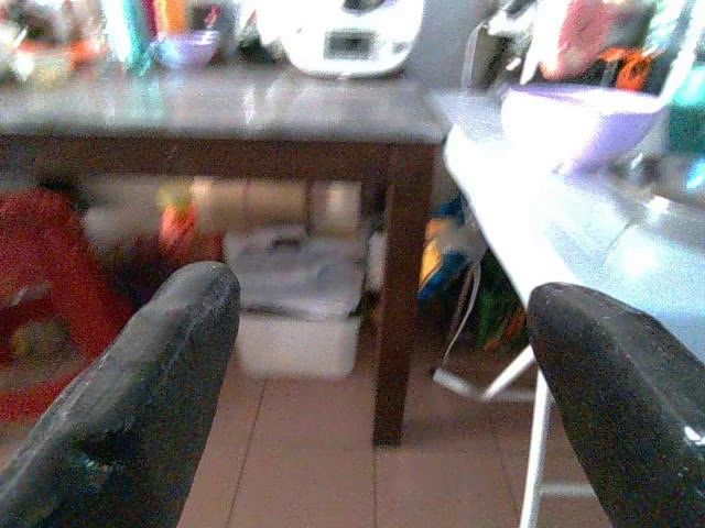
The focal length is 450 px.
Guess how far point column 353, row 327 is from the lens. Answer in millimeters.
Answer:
1032 mm or so.
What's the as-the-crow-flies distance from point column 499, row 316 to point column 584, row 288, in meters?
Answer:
1.084 m or so.
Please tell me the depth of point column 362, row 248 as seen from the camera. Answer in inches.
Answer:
It's about 46.0 in away.
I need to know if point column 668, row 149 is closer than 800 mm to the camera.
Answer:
yes
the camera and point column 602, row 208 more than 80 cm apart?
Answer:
no
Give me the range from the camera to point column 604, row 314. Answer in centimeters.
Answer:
Around 8.1 cm.
